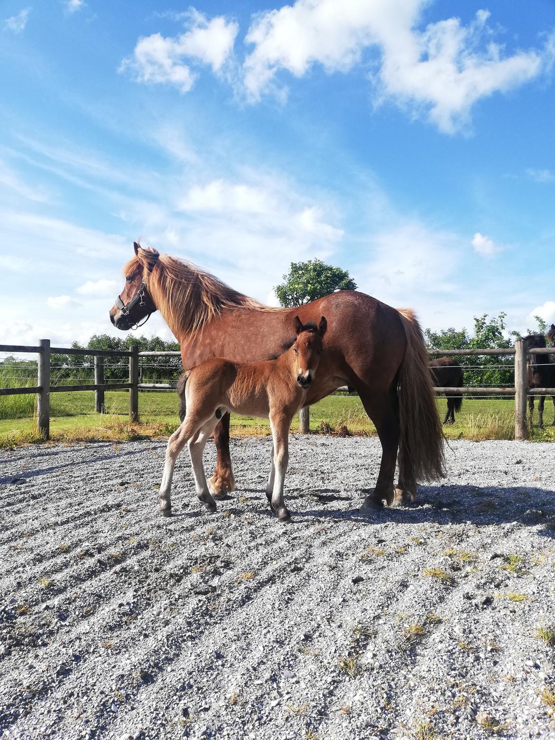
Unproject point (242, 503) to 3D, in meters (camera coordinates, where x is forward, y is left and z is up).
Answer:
(5.17, 0.37, -1.40)

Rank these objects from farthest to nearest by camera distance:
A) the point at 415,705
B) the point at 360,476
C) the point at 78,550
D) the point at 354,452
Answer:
the point at 354,452 > the point at 360,476 > the point at 78,550 > the point at 415,705

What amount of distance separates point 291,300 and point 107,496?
45.7m

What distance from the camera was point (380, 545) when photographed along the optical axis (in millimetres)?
3957

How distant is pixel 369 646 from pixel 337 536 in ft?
5.38

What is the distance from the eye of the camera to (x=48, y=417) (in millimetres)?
9945

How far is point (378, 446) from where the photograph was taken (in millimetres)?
9312

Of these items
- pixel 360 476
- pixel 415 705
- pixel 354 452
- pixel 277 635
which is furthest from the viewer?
pixel 354 452

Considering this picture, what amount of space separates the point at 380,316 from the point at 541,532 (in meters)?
2.40

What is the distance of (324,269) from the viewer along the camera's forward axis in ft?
158

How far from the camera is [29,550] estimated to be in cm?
383

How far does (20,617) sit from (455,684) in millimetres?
2398

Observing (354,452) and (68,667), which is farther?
(354,452)

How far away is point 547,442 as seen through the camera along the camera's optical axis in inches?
386

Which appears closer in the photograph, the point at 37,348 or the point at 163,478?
the point at 163,478

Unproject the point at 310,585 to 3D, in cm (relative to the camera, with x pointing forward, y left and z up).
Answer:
(322, -22, -141)

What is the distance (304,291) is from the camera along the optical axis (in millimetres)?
47594

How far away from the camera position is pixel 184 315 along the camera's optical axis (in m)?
5.95

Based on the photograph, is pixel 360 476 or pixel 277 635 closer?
pixel 277 635

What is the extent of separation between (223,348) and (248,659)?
3.54 metres

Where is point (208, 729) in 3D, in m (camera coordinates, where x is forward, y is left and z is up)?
(1.95, 0.27, -1.43)

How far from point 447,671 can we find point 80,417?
1366cm

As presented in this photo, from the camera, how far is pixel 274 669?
2332 millimetres
